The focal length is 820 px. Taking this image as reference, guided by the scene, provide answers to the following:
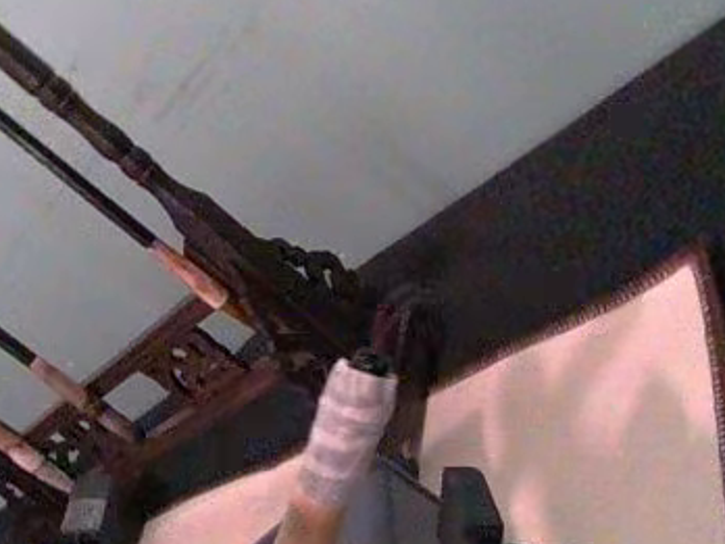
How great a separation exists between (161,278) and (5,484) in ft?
0.613

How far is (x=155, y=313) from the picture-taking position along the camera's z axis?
0.625 meters

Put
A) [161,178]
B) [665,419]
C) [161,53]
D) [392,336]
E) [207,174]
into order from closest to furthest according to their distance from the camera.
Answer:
[665,419] → [161,178] → [392,336] → [161,53] → [207,174]

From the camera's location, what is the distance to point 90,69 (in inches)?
19.12

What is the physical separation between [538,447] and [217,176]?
0.981ft

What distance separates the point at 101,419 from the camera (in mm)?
411

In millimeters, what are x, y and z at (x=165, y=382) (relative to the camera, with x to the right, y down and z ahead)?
(-98, 55, 400)

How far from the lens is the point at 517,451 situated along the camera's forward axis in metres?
0.303

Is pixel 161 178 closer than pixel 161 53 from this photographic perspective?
Yes

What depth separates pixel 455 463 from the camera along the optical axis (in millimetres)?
325

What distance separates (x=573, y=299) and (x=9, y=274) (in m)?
0.468

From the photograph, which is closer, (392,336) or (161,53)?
(392,336)

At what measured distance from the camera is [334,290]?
0.367 m

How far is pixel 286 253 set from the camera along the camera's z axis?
0.351m

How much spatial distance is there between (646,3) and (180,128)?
10.56 inches

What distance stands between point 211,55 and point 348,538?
305mm

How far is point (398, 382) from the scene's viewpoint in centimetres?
36.3

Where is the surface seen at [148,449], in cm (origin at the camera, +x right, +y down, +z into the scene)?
(-11.5, 9.5, 43.3)

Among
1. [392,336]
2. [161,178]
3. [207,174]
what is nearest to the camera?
[161,178]

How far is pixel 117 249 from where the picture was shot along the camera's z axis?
587 mm

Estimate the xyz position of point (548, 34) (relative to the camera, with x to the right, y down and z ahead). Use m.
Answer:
(0.091, -0.118, 0.420)

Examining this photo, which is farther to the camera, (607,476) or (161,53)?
(161,53)

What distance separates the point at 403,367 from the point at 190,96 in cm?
22.3
